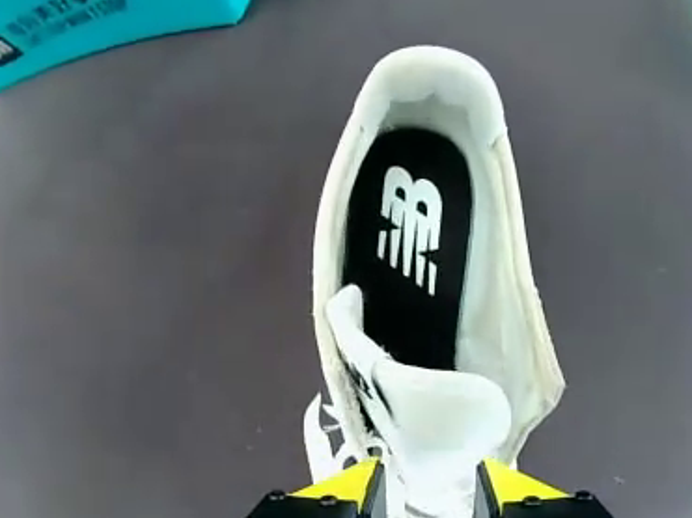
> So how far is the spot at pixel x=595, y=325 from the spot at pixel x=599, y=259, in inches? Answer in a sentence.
Going straight from the spot at pixel x=595, y=325 to the spot at pixel x=599, y=259 covers 1.7 inches.
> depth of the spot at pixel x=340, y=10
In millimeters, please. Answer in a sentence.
The spot at pixel x=340, y=10 is at a depth of 245 millimeters.
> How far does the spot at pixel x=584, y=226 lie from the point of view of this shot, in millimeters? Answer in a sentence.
Seen from the camera, the spot at pixel x=584, y=226 lies at a depth of 212 millimeters.
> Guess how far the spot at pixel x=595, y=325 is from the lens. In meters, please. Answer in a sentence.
The spot at pixel x=595, y=325 has a depth from the camera of 0.205 meters.
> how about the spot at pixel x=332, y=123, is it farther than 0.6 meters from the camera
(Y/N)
N.
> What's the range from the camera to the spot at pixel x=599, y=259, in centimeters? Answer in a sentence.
Along the camera's viewing axis, the spot at pixel x=599, y=259 is 20.9 centimeters out.
